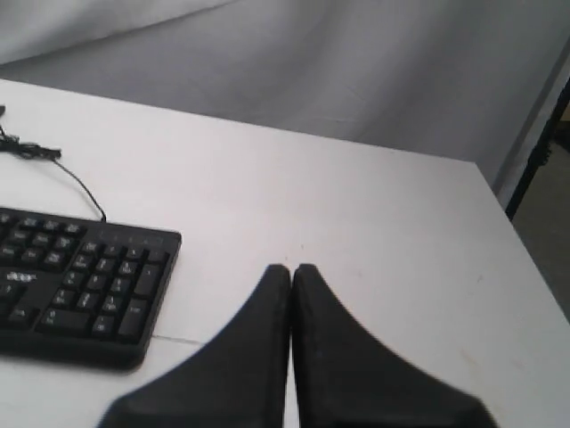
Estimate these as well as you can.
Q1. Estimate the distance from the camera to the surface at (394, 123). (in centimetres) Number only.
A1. 99.7

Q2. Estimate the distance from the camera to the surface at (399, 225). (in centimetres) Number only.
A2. 54.9

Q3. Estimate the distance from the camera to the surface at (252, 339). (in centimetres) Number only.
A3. 7.7

